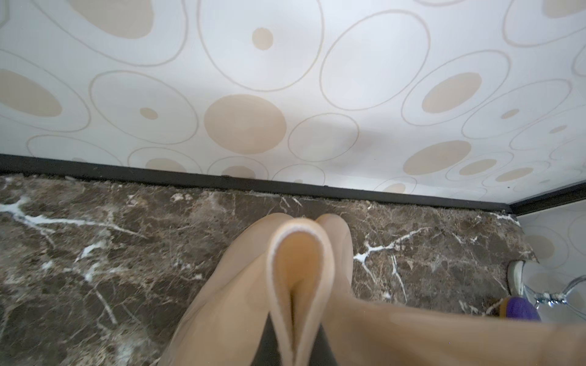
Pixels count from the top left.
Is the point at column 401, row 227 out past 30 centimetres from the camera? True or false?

true

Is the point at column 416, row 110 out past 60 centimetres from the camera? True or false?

false

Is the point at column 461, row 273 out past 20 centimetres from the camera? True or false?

true

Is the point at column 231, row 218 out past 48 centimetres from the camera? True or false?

false

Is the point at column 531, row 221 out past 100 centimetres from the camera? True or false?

false

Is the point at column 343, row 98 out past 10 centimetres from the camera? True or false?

true

